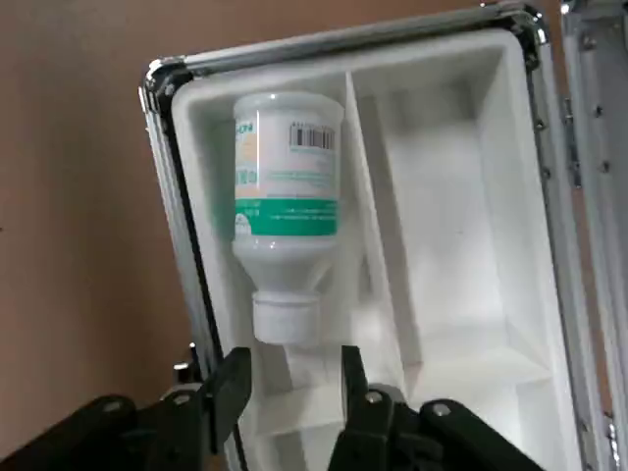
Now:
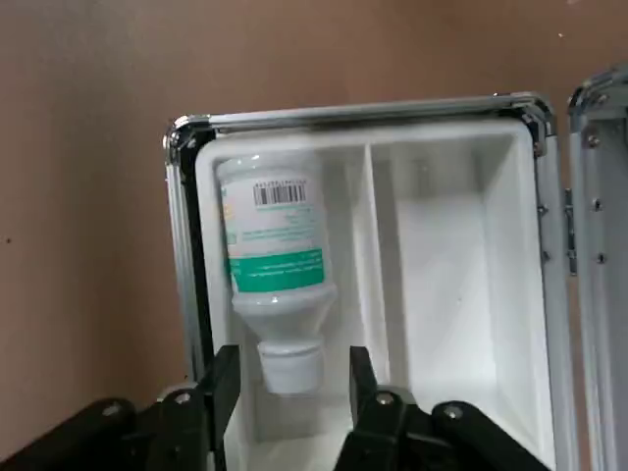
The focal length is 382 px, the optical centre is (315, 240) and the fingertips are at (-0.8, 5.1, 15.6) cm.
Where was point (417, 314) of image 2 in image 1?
[418, 254]
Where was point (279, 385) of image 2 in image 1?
[279, 334]
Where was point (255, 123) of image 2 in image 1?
[231, 60]
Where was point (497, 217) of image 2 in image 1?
[492, 140]
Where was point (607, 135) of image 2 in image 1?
[604, 36]
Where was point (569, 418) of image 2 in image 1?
[584, 339]
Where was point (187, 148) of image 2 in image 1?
[165, 95]
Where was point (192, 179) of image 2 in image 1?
[172, 127]
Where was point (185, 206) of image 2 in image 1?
[171, 157]
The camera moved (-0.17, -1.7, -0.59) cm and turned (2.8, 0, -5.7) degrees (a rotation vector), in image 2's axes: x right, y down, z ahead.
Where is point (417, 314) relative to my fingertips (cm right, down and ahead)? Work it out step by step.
Same point in image 1: (418, 254)
Lens distortion: small
Corrected for the turn = (418, 254) rotated by (-2.8, 0, 5.7) degrees = (416, 283)
Parallax in y = 283 − 314 = -31 px
Pixels from centre = 283 − 240 = 43 px
Depth = (focal length × move down − pixels from centre × move ahead) / parallax = (382 × (-1.7) − 43 × (-0.59)) / (-31) = (-649.4 − (-25.37)) / (-31) = -624.03 / (-31) = 20.1 cm
Right of the camera = (x − centre x) × depth / focal length = (417 − 315) × 20.1 / 382 = 5.4 cm
Down from the camera = (y − centre y) × depth / focal length = (314 − 240) × 20.1 / 382 = 3.9 cm
Offset = (right, down, depth) − fingertips = (5.4, 3.9, 20.1) − (-0.8, 5.1, 15.6) = (6.2, -1.2, 4.5) cm
Would the fingertips close on that exact spot? no
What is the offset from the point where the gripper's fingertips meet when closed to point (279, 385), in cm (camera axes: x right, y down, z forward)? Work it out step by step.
Same point in image 1: (279, 334)
Lens distortion: small
Corrected for the turn = (279, 334) rotated by (-2.8, 0, 5.7) degrees = (268, 350)
Parallax in y = 350 − 385 = -35 px
Pixels from centre = 350 − 240 = 110 px
Depth = (focal length × move down − pixels from centre × move ahead) / parallax = (382 × (-1.7) − 110 × (-0.59)) / (-35) = (-649.4 − (-64.9)) / (-35) = -584.5 / (-35) = 16.7 cm
Right of the camera = (x − centre x) × depth / focal length = (279 − 315) × 16.7 / 382 = -1.6 cm
Down from the camera = (y − centre y) × depth / focal length = (385 − 240) × 16.7 / 382 = 6.3 cm
Offset = (right, down, depth) − fingertips = (-1.6, 6.3, 16.7) − (-0.8, 5.1, 15.6) = (-0.8, 1.2, 1.1) cm
Would the fingertips close on that exact spot? maybe
